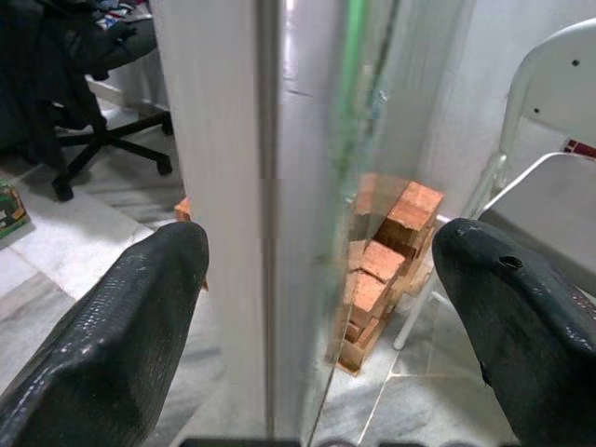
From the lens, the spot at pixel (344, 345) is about 0.809 meters away.
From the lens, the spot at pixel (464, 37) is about 0.831 meters away.
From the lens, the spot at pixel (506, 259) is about 0.075 meters away.
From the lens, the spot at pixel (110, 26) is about 1.008 meters away.
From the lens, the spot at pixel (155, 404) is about 0.072 meters away.
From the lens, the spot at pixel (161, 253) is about 0.075 meters away.
